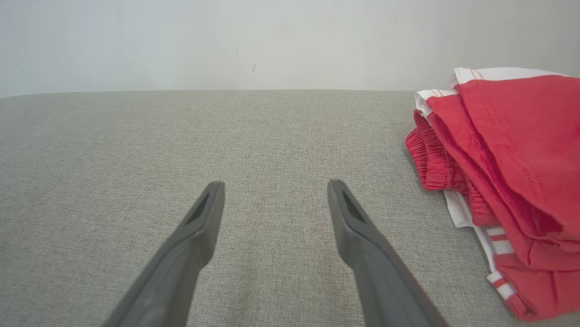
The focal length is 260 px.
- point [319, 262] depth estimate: 6.5 inches.
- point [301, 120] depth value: 12.3 inches.
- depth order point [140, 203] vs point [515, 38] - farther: Point [515, 38].
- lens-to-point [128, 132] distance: 11.8 inches.
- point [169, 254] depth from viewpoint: 2.8 inches.
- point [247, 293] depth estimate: 6.0 inches.
